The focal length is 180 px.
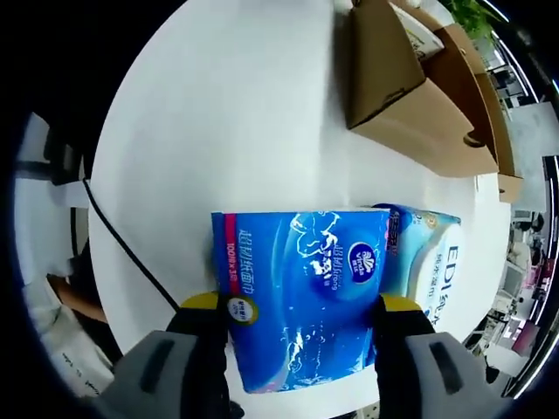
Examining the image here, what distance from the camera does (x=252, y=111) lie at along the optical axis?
132 mm

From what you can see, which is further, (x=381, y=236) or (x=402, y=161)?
(x=402, y=161)

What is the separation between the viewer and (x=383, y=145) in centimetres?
16.0

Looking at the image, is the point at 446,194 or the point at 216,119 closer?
the point at 216,119

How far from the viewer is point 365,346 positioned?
8.7cm

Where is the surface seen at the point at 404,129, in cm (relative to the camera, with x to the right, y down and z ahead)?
(9.1, -6.7, 11.6)

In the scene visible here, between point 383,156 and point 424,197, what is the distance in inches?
3.05

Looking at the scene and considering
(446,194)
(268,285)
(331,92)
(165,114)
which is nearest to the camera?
(268,285)

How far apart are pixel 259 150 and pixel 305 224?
83mm

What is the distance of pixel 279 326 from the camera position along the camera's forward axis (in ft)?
0.259

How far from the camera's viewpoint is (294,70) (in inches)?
5.43

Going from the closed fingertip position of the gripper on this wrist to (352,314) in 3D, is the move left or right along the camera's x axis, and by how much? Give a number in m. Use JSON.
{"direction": "right", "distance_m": 0.022}

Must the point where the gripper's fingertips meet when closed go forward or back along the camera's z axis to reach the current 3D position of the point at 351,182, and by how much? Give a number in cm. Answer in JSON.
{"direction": "forward", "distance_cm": 2.5}

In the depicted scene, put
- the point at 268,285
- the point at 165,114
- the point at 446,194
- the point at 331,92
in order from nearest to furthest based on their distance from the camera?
1. the point at 268,285
2. the point at 165,114
3. the point at 331,92
4. the point at 446,194

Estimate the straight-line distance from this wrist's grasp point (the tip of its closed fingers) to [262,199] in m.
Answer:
0.074

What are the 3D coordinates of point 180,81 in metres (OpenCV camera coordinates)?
(-0.103, -0.123, 0.115)

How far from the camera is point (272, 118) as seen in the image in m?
0.136

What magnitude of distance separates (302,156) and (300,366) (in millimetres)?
148

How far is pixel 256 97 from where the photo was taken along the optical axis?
132 mm

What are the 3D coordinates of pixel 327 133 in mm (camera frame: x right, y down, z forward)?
(32, -70, 147)

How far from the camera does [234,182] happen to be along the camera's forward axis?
0.434 ft

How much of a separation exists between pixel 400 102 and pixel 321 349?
15.7 centimetres

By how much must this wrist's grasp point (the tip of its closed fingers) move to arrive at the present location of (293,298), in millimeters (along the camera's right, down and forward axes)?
(-10, -15, -48)

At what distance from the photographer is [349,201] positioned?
153 mm

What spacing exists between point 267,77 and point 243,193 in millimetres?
110

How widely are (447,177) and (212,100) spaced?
11.84 inches

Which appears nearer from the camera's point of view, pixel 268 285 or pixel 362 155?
pixel 268 285
